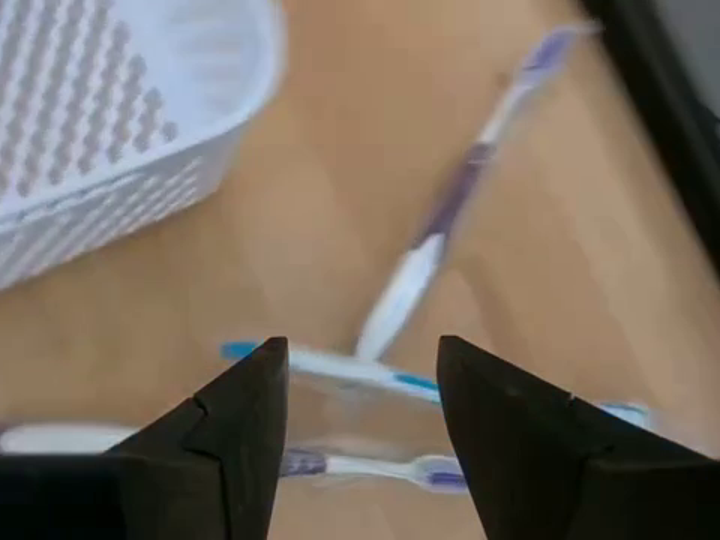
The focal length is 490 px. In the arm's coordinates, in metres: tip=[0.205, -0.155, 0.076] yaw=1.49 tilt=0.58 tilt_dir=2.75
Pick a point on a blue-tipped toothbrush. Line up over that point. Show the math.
Blue-tipped toothbrush: at (342, 368)
Where the gripper would land: (303, 359)
Offset right in the image ≈ 0.015 m
Offset up in the image ≈ -0.003 m
Image right, in the arm's axes = (cos(yaw), sin(yaw)) = (cos(1.49), sin(1.49)) = (0.081, 0.997)
Image up, in the arm's axes = (-sin(yaw), cos(yaw)) = (-0.997, 0.081)
Move = offset right × image right + offset up × image up = 0.015 × (0.081, 0.997) + (-0.003) × (-0.997, 0.081) = (0.004, 0.015) m
New position = tip + move = (0.205, -0.155) + (0.004, 0.015) = (0.209, -0.140) m
Length of the move = √(0.004² + 0.015²) = 0.016 m
Already lined up (within 0.02 m)? 0.016 < 0.02, so yes
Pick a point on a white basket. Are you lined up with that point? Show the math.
White basket: at (12, 150)
Where the gripper would land: (303, 359)
Offset right in the image ≈ -0.104 m
Offset up in the image ≈ 0.071 m
Image right, in the arm's axes = (cos(yaw), sin(yaw)) = (cos(1.49), sin(1.49)) = (0.081, 0.997)
Image up, in the arm's axes = (-sin(yaw), cos(yaw)) = (-0.997, 0.081)
Move = offset right × image right + offset up × image up = -0.104 × (0.081, 0.997) + 0.071 × (-0.997, 0.081) = (-0.079, -0.098) m
New position = tip + move = (0.205, -0.155) + (-0.079, -0.098) = (0.126, -0.253) m
Length of the move = √((-0.079)² + (-0.098)²) = 0.126 m
Lined up (within 0.02 m)? 0.126 ≥ 0.02, so no
